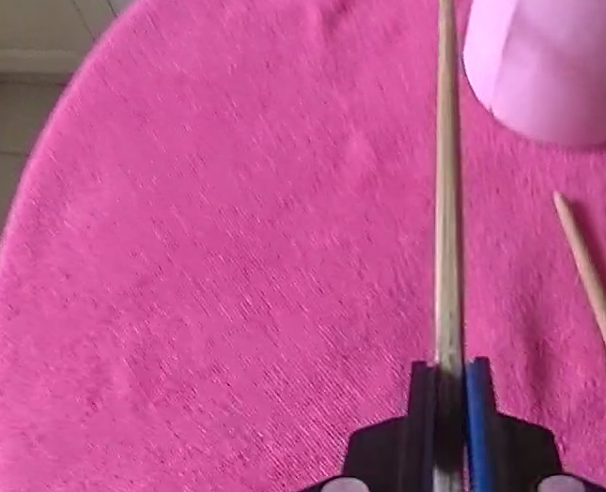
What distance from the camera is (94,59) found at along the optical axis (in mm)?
244

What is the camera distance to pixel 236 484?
0.567 ft

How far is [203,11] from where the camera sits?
0.243 meters

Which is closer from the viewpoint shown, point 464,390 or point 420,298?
point 464,390

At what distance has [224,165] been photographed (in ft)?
0.699

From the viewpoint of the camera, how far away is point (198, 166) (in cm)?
21.5

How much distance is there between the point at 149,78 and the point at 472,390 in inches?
7.41

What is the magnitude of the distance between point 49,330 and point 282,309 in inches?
3.56

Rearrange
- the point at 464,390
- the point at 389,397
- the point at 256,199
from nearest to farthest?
the point at 464,390, the point at 389,397, the point at 256,199

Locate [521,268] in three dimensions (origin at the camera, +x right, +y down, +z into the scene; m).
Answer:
(0.073, 0.008, 0.184)

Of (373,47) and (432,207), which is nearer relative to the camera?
(432,207)

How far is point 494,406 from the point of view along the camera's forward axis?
0.100 m

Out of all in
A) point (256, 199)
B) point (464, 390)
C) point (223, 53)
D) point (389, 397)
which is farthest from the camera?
point (223, 53)

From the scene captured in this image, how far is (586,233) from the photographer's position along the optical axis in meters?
0.185

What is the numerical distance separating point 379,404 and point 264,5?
17.2 cm

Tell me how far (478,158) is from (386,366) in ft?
0.269

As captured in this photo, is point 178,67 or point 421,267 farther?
point 178,67

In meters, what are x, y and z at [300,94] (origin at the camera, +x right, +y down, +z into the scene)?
(-0.002, -0.058, 0.220)

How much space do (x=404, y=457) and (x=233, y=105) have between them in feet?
0.539

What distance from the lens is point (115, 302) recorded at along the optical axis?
0.658 feet

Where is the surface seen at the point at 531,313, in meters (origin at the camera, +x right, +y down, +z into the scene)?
(0.074, 0.022, 0.178)

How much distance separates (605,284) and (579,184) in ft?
0.128

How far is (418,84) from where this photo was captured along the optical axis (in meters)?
0.214
